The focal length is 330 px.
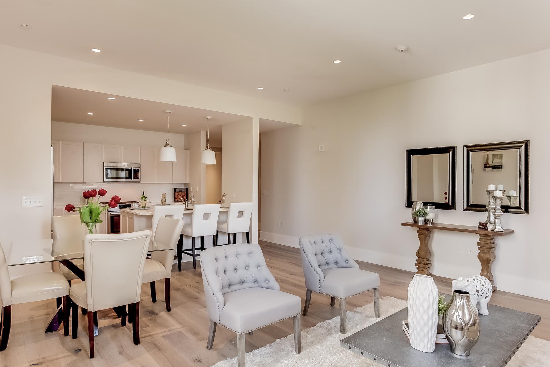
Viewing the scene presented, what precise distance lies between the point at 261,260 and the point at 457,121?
3.51 meters

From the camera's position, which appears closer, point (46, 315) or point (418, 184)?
point (46, 315)

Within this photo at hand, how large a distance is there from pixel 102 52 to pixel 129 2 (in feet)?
4.40

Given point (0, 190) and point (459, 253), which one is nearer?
point (0, 190)

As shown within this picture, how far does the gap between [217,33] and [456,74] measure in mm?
3294

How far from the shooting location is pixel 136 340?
2.69 m

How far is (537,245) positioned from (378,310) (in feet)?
7.47

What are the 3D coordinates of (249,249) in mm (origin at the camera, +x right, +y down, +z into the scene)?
(-216, 565, 2836)

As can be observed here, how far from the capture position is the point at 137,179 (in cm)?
754

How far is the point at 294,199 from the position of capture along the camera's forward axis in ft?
23.0

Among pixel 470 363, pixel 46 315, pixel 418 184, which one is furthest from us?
pixel 418 184

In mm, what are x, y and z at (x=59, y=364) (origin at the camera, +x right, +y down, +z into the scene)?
(-1547, 1305, 2387)

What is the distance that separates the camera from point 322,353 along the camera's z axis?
2503mm

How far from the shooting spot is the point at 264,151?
7.82 m

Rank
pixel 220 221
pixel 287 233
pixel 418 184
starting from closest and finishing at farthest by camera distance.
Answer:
pixel 418 184
pixel 220 221
pixel 287 233

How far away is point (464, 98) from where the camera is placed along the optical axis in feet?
14.8

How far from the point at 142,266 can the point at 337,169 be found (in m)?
4.18

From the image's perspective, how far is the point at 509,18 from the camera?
3122 millimetres

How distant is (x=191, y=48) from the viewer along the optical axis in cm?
390

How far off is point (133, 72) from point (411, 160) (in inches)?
168

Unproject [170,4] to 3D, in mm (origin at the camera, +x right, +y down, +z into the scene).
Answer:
(-917, -1571, 2947)

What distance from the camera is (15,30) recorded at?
11.4 feet

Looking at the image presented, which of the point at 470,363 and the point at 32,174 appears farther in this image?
the point at 32,174
